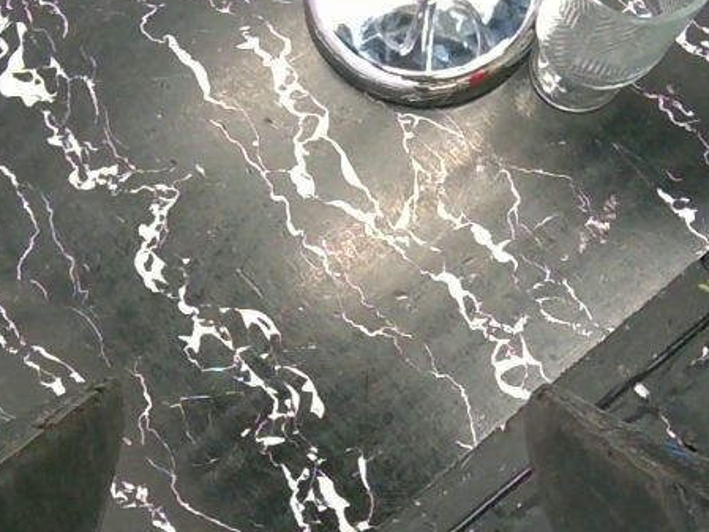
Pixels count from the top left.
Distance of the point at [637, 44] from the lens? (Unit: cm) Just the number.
31.6
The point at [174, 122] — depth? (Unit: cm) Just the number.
42.6
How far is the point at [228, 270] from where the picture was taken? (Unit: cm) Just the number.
41.0
